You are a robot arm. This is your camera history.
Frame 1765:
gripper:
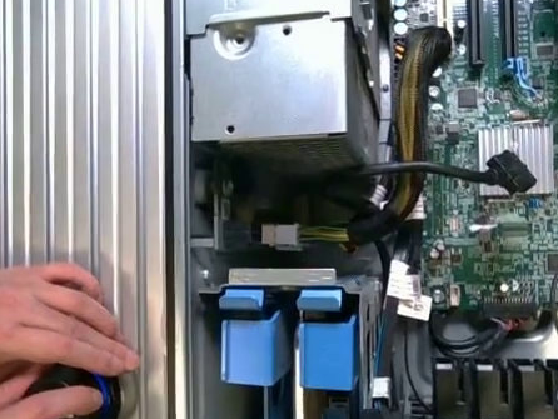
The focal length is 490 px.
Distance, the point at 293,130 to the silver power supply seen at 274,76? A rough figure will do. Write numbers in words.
two centimetres
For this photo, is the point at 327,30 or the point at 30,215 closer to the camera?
the point at 327,30
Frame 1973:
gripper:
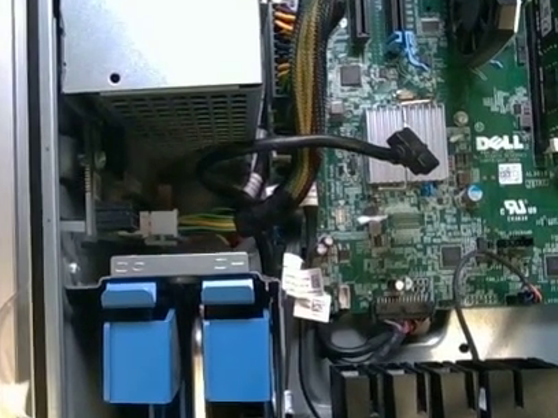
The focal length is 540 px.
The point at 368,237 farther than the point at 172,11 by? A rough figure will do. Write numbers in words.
fifteen centimetres
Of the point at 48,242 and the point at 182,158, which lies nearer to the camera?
the point at 48,242
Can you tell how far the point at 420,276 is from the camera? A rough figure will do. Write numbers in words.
thirty-two centimetres
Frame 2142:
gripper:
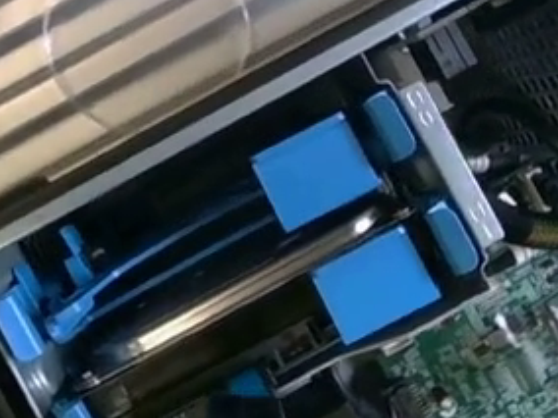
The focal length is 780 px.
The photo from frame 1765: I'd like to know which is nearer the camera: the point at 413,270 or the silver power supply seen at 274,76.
the silver power supply seen at 274,76
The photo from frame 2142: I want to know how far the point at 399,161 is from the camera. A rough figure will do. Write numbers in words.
twenty-one centimetres
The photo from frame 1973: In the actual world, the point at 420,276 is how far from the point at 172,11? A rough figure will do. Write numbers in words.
twenty-one centimetres
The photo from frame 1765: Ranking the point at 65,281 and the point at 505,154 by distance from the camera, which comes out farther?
the point at 65,281
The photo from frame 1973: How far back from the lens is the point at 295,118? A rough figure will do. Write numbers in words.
twenty-four centimetres
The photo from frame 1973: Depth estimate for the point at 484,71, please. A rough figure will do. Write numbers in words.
thirty-three centimetres
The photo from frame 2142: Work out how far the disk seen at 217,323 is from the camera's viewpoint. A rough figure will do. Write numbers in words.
twenty centimetres
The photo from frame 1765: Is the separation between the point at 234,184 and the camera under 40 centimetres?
yes
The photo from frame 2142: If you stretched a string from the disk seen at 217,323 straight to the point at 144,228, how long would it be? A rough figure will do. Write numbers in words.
five centimetres
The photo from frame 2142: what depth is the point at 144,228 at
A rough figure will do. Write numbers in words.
twenty-four centimetres
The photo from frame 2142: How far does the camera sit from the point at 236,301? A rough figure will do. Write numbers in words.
twenty-one centimetres
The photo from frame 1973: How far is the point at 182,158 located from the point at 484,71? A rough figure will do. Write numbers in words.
nineteen centimetres
